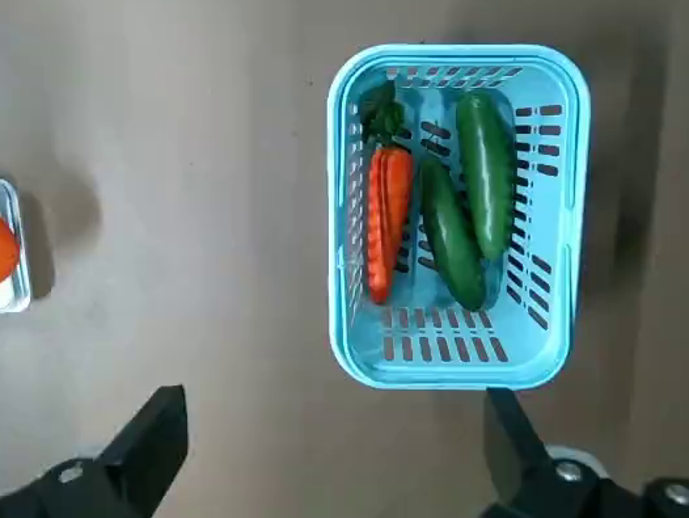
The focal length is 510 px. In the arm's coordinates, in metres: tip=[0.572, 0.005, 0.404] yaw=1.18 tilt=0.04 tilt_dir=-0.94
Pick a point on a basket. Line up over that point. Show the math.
Basket: at (415, 342)
Where the gripper would land: (367, 213)
Offset right in the picture ≈ 0.045 m
Offset up in the picture ≈ -0.114 m
Picture right, in the arm's axes = (cos(yaw), sin(yaw)) = (cos(1.18), sin(1.18)) = (0.381, 0.925)
Picture up, in the arm's axes = (-sin(yaw), cos(yaw)) = (-0.925, 0.381)
Move = offset right × picture right + offset up × picture up = 0.045 × (0.381, 0.925) + (-0.114) × (-0.925, 0.381) = (0.123, -0.002) m
Target = tip + move = (0.572, 0.005) + (0.123, -0.002) = (0.695, 0.003) m
Distance to move = √(0.123² + (-0.002)²) = 0.123 m
Lined up to begin with (within 0.02 m)? 0.123 ≥ 0.02, so no
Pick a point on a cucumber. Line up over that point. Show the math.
Cucumber: at (453, 248)
Where the gripper would land: (367, 213)
Offset right in the picture ≈ 0.084 m
Offset up in the picture ≈ -0.030 m
Picture right, in the arm's axes = (cos(yaw), sin(yaw)) = (cos(1.18), sin(1.18)) = (0.381, 0.925)
Picture up, in the arm's axes = (-sin(yaw), cos(yaw)) = (-0.925, 0.381)
Move = offset right × picture right + offset up × picture up = 0.084 × (0.381, 0.925) + (-0.030) × (-0.925, 0.381) = (0.060, 0.066) m
Target = tip + move = (0.572, 0.005) + (0.060, 0.066) = (0.632, 0.071) m
Distance to move = √(0.060² + 0.066²) = 0.089 m
Lined up to begin with (within 0.02 m)? 0.089 ≥ 0.02, so no
